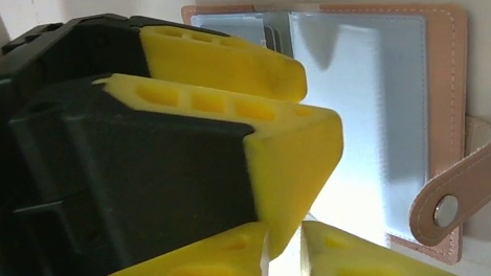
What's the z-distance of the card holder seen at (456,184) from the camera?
4.7 in
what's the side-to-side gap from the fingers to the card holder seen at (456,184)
2.0 in right
